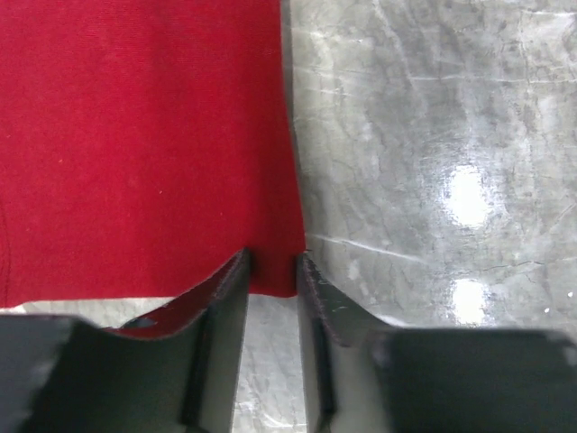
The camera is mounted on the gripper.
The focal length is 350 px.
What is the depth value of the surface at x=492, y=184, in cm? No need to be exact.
I'd say 14 cm.
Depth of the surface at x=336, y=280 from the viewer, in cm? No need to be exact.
The camera is 16 cm from the surface at x=336, y=280.
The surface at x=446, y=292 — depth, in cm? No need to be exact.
It's about 15 cm away.
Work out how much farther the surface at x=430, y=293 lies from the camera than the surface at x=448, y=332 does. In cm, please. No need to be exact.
It's 12 cm deeper.
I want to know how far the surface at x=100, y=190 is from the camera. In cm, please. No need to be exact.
I'd say 17 cm.
